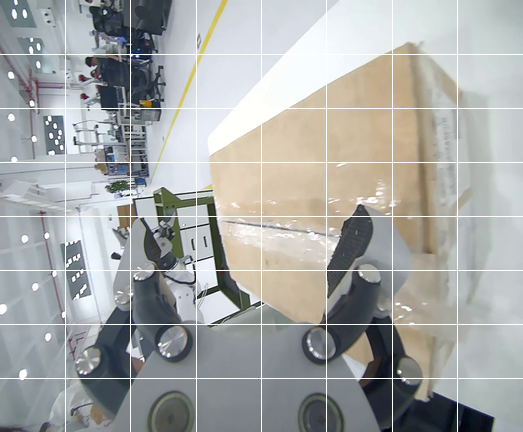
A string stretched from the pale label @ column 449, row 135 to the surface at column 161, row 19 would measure 4066 millimetres.
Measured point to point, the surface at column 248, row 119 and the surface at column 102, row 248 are 6799 millimetres apart.
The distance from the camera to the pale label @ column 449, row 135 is 133 millimetres.
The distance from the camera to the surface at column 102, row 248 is 5536 millimetres.
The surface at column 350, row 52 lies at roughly 270 millimetres from the camera.
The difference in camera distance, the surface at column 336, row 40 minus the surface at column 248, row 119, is -236 millimetres.
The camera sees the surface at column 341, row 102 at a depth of 139 millimetres.
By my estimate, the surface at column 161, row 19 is 2701 millimetres from the camera.
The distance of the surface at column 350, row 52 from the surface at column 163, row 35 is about 4235 millimetres.
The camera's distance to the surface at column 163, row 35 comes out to 3104 millimetres.
